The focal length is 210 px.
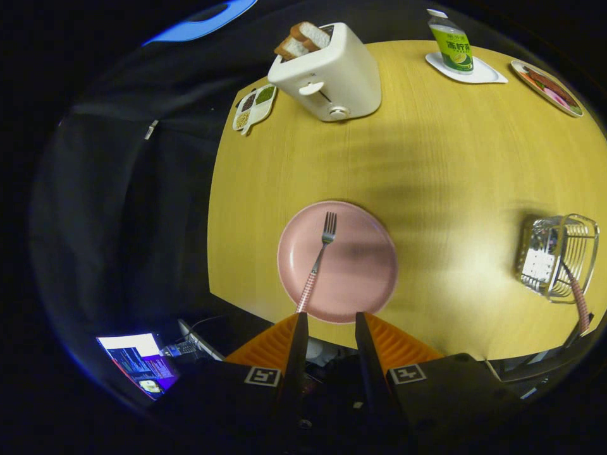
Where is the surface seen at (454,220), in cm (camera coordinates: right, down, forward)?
(19.7, -1.3, 22.0)

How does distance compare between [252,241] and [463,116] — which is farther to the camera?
[252,241]

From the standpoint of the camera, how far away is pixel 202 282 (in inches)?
39.02

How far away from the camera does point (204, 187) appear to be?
89.1 cm

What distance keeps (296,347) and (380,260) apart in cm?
21.7

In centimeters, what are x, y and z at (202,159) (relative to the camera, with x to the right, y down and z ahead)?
(-48.0, -36.2, 84.3)

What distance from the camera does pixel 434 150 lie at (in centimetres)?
23.8

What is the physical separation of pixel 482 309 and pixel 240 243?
502mm

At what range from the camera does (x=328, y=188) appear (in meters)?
0.345

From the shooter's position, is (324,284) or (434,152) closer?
(434,152)

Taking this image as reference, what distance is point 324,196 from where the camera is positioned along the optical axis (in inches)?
13.77

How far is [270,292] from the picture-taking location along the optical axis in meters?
0.419

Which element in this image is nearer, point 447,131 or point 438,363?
point 438,363

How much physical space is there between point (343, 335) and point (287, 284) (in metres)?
0.146

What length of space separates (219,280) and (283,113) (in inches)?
21.29

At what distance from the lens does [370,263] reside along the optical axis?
286 millimetres

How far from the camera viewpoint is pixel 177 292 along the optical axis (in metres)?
0.903
